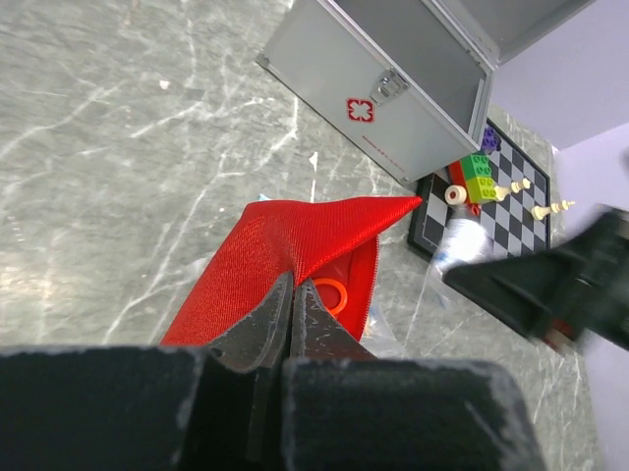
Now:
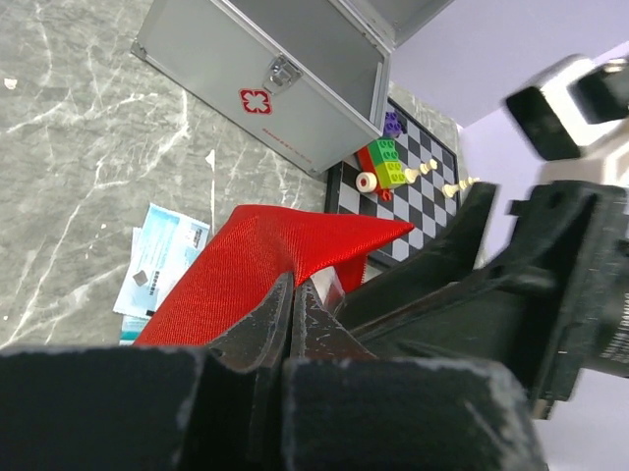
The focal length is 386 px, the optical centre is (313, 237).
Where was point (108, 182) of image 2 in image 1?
[228, 172]
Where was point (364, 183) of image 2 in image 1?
[453, 196]
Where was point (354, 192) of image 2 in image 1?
[442, 204]
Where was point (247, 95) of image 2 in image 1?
[353, 104]
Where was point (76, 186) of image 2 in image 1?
[204, 173]
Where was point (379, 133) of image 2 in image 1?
[477, 148]
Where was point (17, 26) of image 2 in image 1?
[173, 38]
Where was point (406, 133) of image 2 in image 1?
[499, 151]
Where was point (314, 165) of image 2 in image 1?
[407, 174]
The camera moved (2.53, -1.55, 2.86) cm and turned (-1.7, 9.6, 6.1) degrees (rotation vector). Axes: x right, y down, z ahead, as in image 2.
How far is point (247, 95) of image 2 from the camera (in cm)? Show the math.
In image 1: (353, 104)
Lens distortion: small
Corrected for the turn = (353, 104) rotated by (1.7, -9.6, -6.1) degrees = (273, 91)
Shift in x = 273 - 247 = 26 px
Pixels from centre = 273 - 313 = -40 px
Depth = (focal length × move right - pixels from centre × move ahead) / shift = (386 × 2.53 - (-40) × 2.86) / 26 = (976.58 - (-114.4)) / 26 = 1090.98 / 26 = 42.0 cm
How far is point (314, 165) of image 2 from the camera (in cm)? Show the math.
In image 1: (407, 174)
Lens distortion: small
Corrected for the turn = (407, 174) rotated by (1.7, -9.6, -6.1) degrees = (333, 158)
Shift in x = 333 - 314 = 19 px
Pixels from centre = 333 - 313 = 20 px
Depth = (focal length × move right - pixels from centre × move ahead) / shift = (386 × 2.53 - 20 × 2.86) / 19 = (976.58 - 57.2) / 19 = 919.38 / 19 = 48.4 cm
